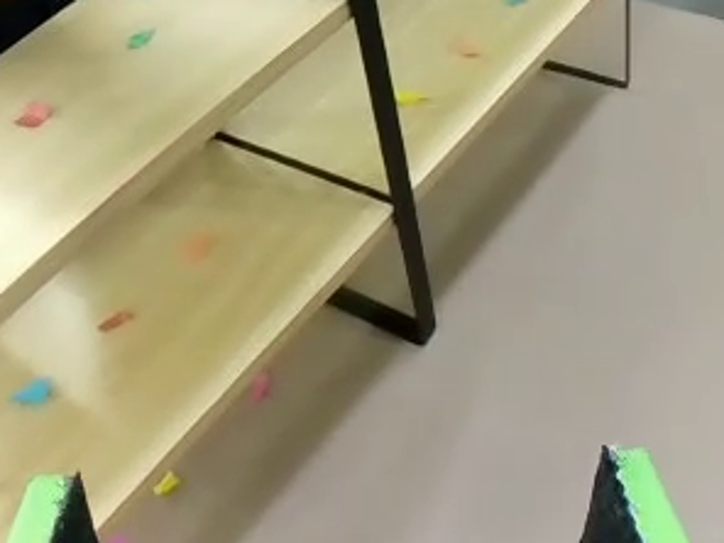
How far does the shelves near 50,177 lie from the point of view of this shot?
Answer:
0.441 metres
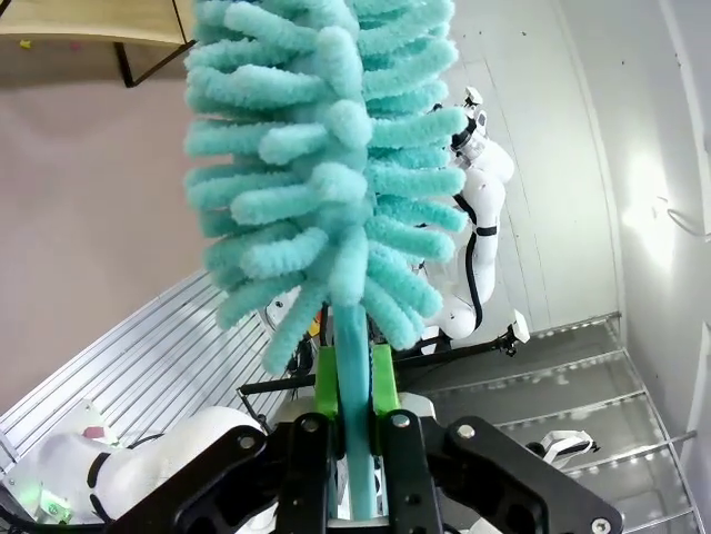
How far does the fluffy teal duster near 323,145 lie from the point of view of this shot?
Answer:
0.087 metres
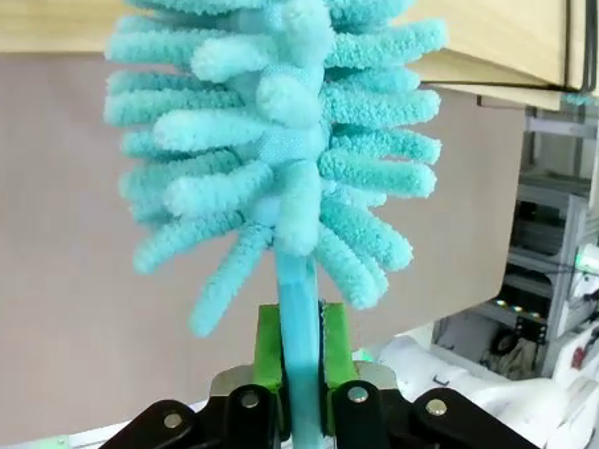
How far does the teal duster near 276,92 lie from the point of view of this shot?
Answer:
0.086 metres
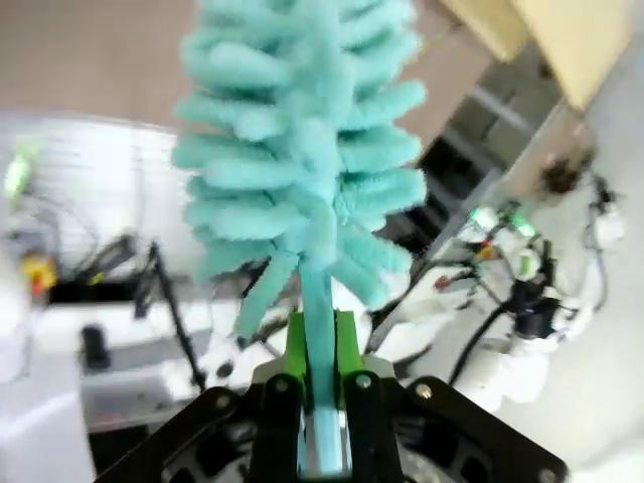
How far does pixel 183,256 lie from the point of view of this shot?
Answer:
0.979 metres
